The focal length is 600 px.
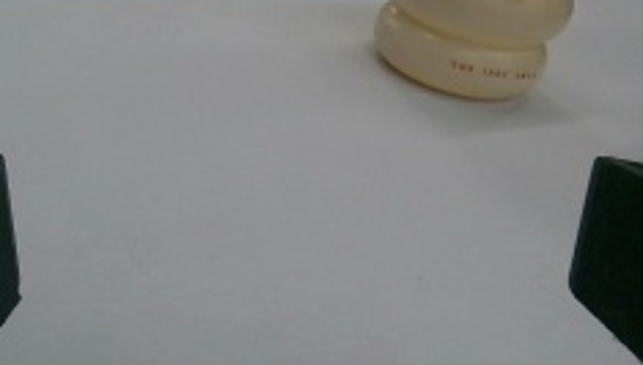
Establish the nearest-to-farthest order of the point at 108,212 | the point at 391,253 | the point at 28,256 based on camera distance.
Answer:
1. the point at 28,256
2. the point at 108,212
3. the point at 391,253

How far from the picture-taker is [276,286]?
0.664ft

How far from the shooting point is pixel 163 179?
235 millimetres

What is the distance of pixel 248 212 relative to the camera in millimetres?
231

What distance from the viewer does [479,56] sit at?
340 millimetres

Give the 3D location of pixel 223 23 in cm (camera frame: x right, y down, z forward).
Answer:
(-6.4, -10.4, 38.3)

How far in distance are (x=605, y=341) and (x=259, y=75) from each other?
207 mm

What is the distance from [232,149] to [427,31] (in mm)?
145

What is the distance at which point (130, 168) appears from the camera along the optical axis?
0.773ft

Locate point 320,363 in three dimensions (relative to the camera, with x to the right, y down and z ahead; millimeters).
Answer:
(-1, 54, 181)

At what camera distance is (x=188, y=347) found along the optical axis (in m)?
0.17

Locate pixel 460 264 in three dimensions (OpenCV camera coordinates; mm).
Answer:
(51, 31, 237)

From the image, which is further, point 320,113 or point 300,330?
point 320,113

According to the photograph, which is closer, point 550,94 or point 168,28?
point 168,28

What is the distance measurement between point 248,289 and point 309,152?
0.10m

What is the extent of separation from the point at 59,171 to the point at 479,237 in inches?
6.74

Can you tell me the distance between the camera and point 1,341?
156 millimetres

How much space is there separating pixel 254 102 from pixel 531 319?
0.16 metres

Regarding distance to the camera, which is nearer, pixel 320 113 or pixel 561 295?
pixel 561 295

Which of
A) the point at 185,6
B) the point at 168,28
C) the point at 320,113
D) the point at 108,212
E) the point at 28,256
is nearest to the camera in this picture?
the point at 28,256

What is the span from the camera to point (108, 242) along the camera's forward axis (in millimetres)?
199

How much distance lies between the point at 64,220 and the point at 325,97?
0.555 ft

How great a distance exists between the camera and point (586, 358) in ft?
0.70
